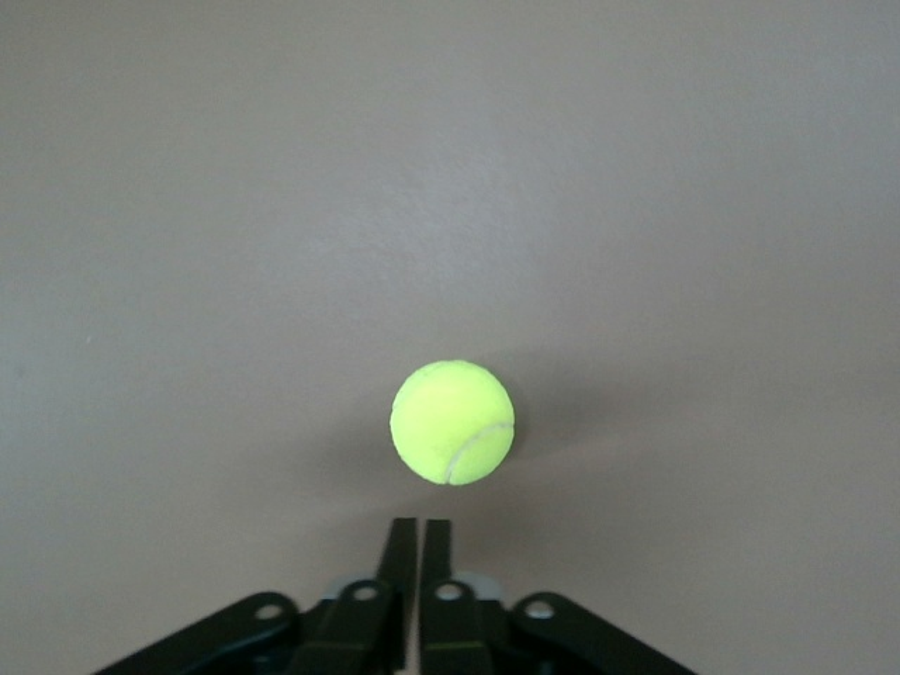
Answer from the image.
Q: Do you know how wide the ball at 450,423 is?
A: roughly 6.5 centimeters
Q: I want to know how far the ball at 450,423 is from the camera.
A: Estimated at 27.3 centimeters.
